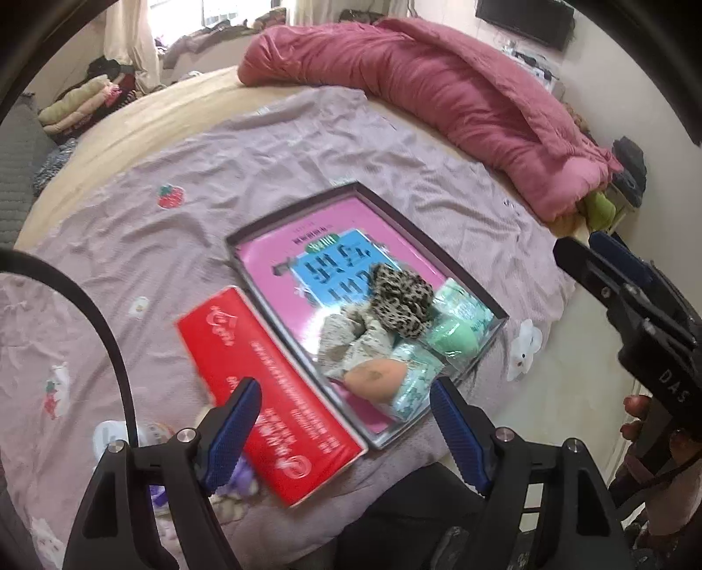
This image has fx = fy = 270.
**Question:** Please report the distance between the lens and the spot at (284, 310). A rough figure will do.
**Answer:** About 0.30 m.

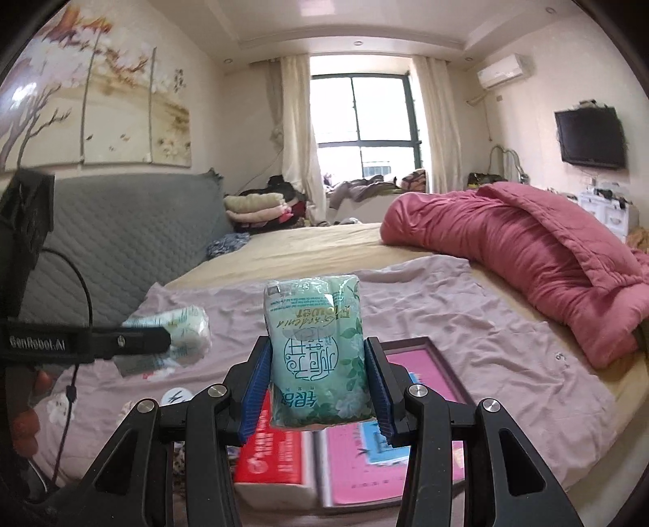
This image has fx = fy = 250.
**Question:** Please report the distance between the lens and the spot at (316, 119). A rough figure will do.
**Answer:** About 3.25 m.

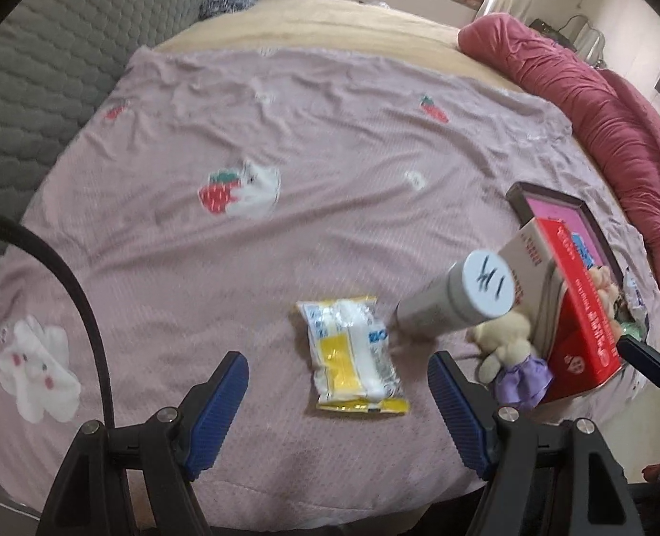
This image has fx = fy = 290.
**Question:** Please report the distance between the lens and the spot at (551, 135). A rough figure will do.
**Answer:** About 0.55 m.

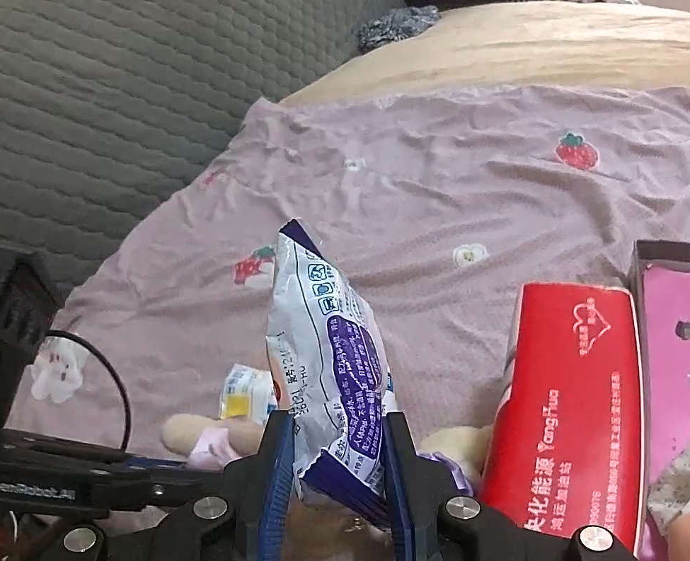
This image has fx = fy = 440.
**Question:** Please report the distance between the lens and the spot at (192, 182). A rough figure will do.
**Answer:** About 0.76 m.

